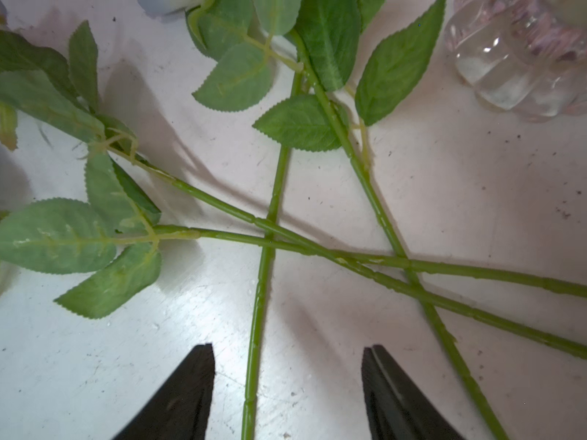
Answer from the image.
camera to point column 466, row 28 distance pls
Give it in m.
Roughly 0.131m.
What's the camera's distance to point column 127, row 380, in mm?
Roughly 151mm from the viewpoint.
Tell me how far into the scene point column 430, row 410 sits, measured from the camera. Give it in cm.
Maybe 6.3cm.
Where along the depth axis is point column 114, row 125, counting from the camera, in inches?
Approximately 5.3in.
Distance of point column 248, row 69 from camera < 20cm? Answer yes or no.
Yes
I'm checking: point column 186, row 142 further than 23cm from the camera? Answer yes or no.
No
